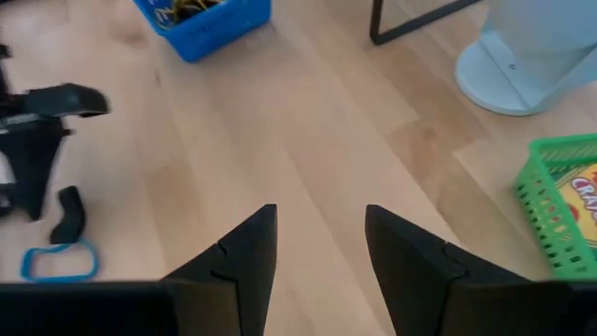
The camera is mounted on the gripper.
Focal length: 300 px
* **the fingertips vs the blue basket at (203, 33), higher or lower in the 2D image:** lower
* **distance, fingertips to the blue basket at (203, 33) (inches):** 13
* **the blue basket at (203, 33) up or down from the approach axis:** up
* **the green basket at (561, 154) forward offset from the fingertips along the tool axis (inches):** 5
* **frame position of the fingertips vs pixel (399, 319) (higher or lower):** higher
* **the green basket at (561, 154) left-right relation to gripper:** right
